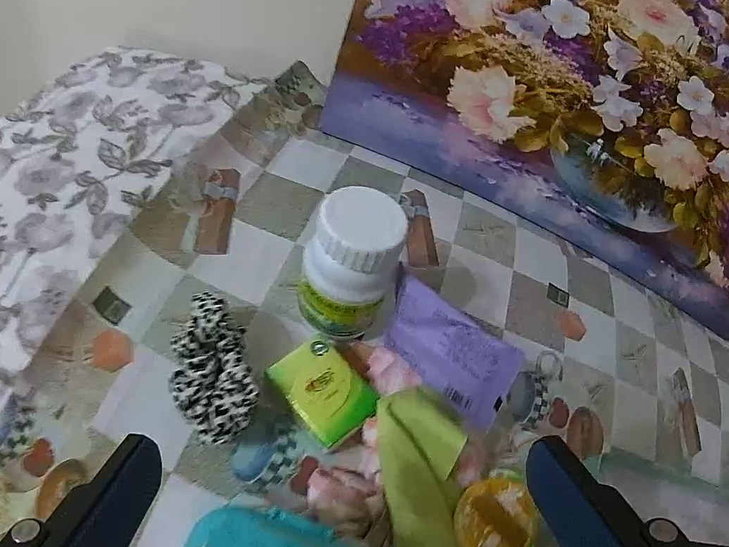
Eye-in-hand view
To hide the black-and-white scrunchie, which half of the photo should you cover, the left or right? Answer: left
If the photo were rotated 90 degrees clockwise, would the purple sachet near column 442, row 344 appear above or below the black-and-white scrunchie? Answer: below
